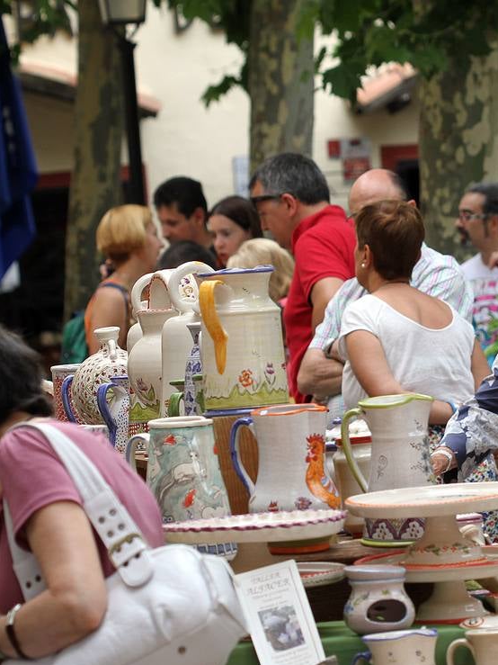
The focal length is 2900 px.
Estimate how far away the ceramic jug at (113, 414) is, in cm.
685.0
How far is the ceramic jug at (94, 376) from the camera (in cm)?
710.3
